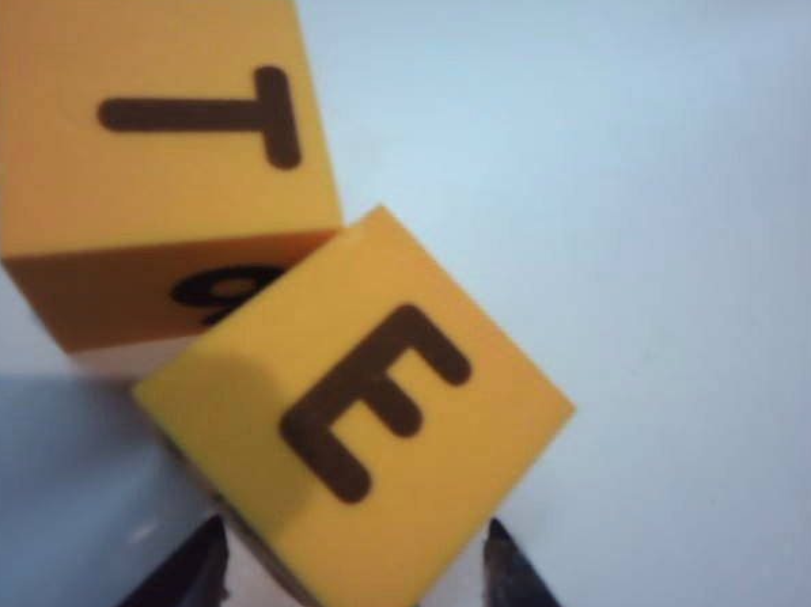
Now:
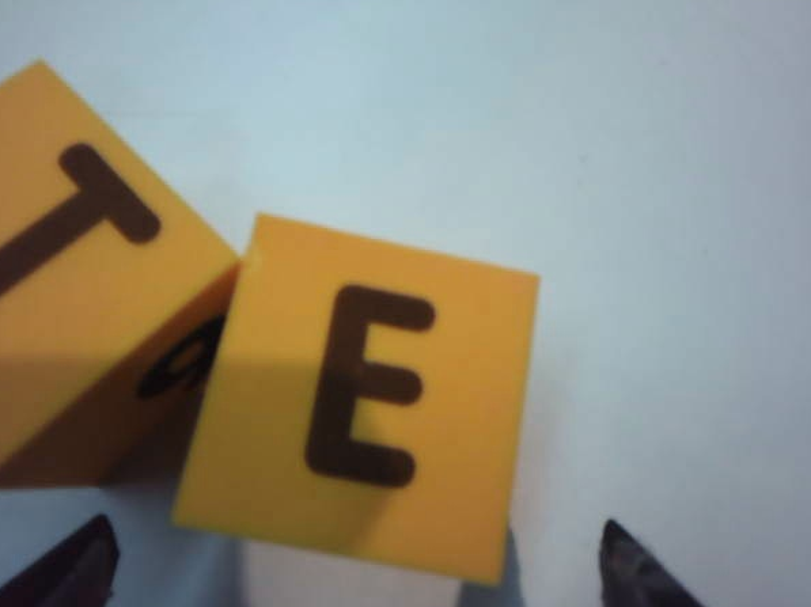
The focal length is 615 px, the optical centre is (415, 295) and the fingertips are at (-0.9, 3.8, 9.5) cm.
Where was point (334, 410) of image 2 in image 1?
[332, 397]
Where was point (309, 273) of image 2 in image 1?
[387, 274]
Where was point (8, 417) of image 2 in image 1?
[68, 224]
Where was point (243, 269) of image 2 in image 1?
[339, 236]
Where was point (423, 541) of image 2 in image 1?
[334, 567]
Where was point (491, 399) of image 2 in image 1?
[473, 481]
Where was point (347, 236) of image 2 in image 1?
[437, 267]
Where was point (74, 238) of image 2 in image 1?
[226, 130]
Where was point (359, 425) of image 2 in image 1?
[344, 423]
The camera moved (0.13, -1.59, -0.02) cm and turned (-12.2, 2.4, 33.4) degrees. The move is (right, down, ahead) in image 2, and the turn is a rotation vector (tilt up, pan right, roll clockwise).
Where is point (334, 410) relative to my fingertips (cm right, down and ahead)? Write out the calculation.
Same point in image 1: (332, 397)
Lens distortion: small
With the camera's turn undone = (332, 397) rotated by (12.2, -2.4, -33.4) degrees = (341, 308)
Parallax in y = 308 - 410 = -102 px
Pixels from centre = 308 - 295 = 13 px
Depth = (focal length * move down - pixels from centre * move ahead) / parallax = (615 * (-1.59) - 13 * (-0.02)) / (-102) = (-977.85 - (-0.26)) / (-102) = -977.59 / (-102) = 9.6 cm
Right of the camera = (x - centre x) * depth / focal length = (334 - 415) * 9.6 / 615 = -1.3 cm
Down from the camera = (y - centre y) * depth / focal length = (410 - 295) * 9.6 / 615 = 1.8 cm
Offset = (right, down, depth) - fingertips = (-1.3, 1.8, 9.6) - (-0.9, 3.8, 9.5) = (-0.4, -2.0, 0.1) cm
Between the fingers? maybe
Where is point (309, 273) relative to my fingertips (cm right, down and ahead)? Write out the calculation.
Same point in image 1: (387, 274)
Lens distortion: small
With the camera's turn undone = (387, 274) rotated by (12.2, -2.4, -33.4) degrees = (316, 174)
Parallax in y = 174 - 273 = -99 px
Pixels from centre = 174 - 295 = -121 px
Depth = (focal length * move down - pixels from centre * move ahead) / parallax = (615 * (-1.59) - (-121) * (-0.02)) / (-99) = (-977.85 - 2.42) / (-99) = -980.27 / (-99) = 9.9 cm
Right of the camera = (x - centre x) * depth / focal length = (309 - 415) * 9.9 / 615 = -1.7 cm
Down from the camera = (y - centre y) * depth / focal length = (273 - 295) * 9.9 / 615 = -0.4 cm
Offset = (right, down, depth) - fingertips = (-1.7, -0.4, 9.9) - (-0.9, 3.8, 9.5) = (-0.8, -4.2, 0.4) cm
Between the fingers? no
